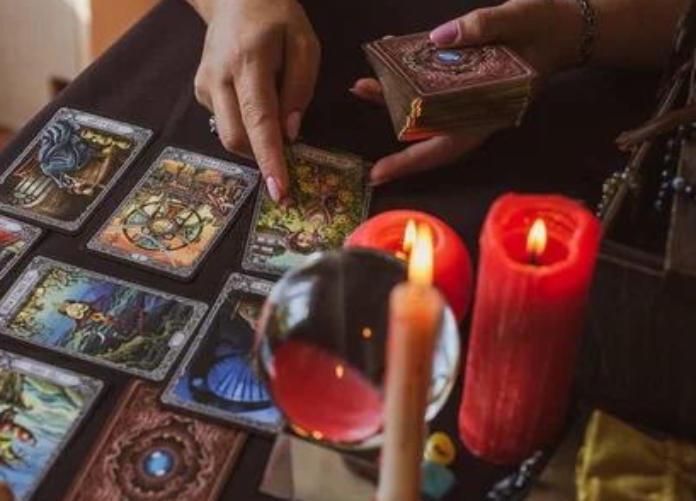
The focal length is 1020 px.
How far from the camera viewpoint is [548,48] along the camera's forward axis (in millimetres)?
1199

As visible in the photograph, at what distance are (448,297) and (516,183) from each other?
27cm

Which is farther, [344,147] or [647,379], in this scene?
[344,147]

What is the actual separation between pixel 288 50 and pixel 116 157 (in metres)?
0.23

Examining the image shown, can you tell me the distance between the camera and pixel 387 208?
1.07 metres

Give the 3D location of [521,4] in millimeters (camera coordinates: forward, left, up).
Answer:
(1175, -195, 277)

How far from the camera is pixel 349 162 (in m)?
1.11

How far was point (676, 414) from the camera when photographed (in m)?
0.84

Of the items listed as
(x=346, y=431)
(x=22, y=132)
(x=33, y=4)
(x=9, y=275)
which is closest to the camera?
(x=346, y=431)

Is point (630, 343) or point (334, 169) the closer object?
point (630, 343)

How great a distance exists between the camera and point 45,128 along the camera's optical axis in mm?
1128

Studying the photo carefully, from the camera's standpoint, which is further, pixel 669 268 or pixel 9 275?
pixel 9 275

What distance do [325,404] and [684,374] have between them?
0.29m

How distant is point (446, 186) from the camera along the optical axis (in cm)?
110

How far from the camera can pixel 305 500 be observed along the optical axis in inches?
31.0

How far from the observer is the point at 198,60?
1249 millimetres

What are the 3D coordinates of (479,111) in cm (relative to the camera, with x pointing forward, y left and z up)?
(104, -13, 14)

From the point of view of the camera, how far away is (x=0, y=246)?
0.98 metres

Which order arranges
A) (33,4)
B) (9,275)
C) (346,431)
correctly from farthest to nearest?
(33,4), (9,275), (346,431)

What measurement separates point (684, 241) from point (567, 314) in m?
0.12

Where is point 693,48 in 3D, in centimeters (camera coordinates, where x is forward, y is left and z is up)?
(106, -35, 20)

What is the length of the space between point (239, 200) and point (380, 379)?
41 cm

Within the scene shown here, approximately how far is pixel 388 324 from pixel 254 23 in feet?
1.86
